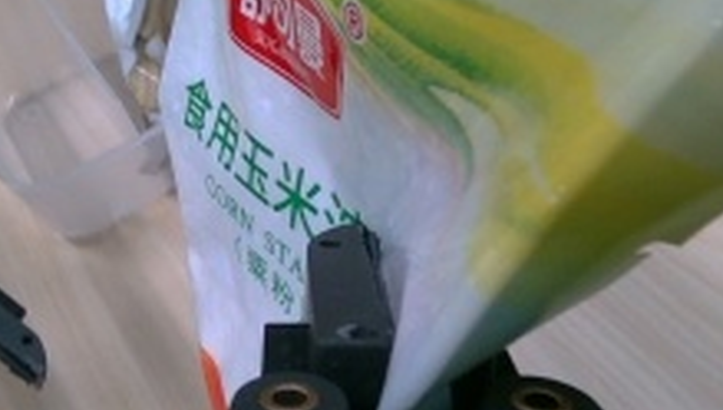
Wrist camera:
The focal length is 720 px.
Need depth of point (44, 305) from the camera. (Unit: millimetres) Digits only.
318
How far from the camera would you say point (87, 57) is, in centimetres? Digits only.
41.0
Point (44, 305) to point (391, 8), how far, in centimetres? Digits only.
28.1
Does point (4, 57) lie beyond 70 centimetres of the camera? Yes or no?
no
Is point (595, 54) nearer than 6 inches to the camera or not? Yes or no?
yes
